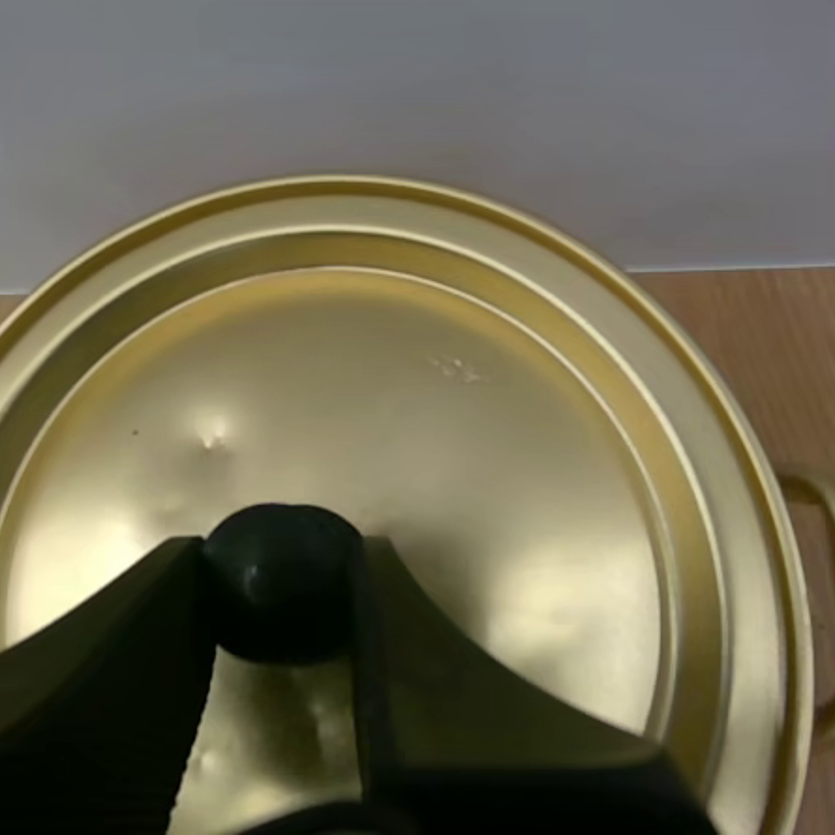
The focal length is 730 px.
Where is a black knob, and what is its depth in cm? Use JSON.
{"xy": [282, 582], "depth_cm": 11.6}
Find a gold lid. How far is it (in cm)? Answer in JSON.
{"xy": [496, 421], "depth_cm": 15.8}
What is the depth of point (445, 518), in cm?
15.3
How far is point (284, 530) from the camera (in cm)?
12.0
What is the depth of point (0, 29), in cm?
15.3
